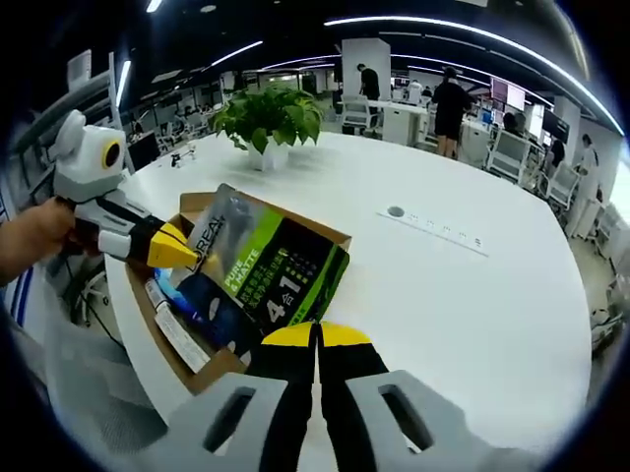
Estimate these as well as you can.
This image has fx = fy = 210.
Roughly how far is the surface at 215,178 from the surface at 452,352 in the actual scene?
(a) 586 mm (b) 826 mm (c) 416 mm (d) 295 mm
(b)

What's nearer the camera in this picture, the surface at 454,201 or the surface at 452,352?
(a) the surface at 454,201 (b) the surface at 452,352
(b)

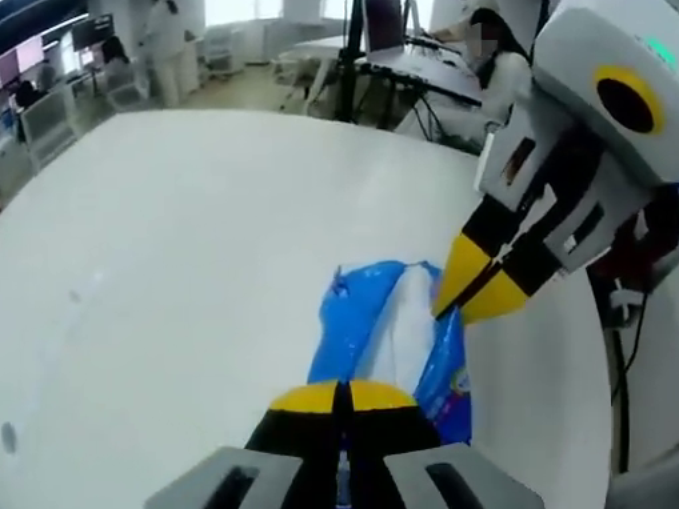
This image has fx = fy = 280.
Roughly how far is the surface at 390,360 from the surface at 407,81 in the actual scene?
(a) 123 mm (b) 522 mm (c) 200 mm (d) 323 mm
(b)

What's nearer the camera in this picture, the surface at 210,312 or the surface at 407,81?
(a) the surface at 407,81 (b) the surface at 210,312
(b)

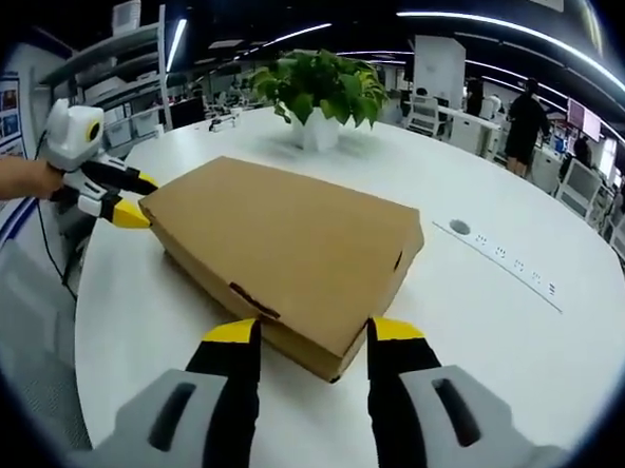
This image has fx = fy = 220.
Roughly how far is the surface at 161,304 from the surface at 430,79 in the actual scene?
(a) 5865 mm (b) 2761 mm (c) 1300 mm
(a)

What's nearer the camera in this picture, the surface at 359,215 or the surface at 263,95?
(a) the surface at 359,215 (b) the surface at 263,95
(a)

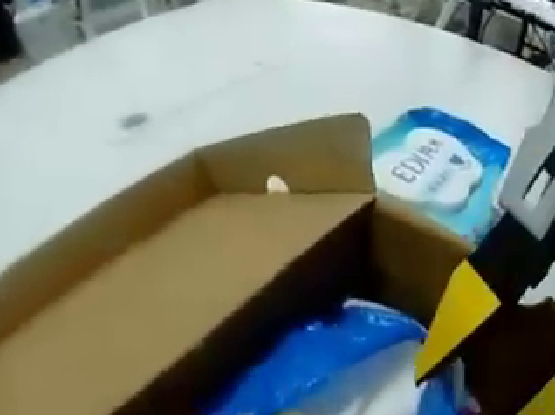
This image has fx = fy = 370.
Roughly how far is the surface at 205,288 from the surface at 325,150 in the actual scene?
(a) 92 mm (b) 24 mm (c) 47 mm (d) 181 mm
(a)

What's nearer the camera in this picture, the surface at 161,227 or the surface at 325,150?
(a) the surface at 325,150 (b) the surface at 161,227
(a)

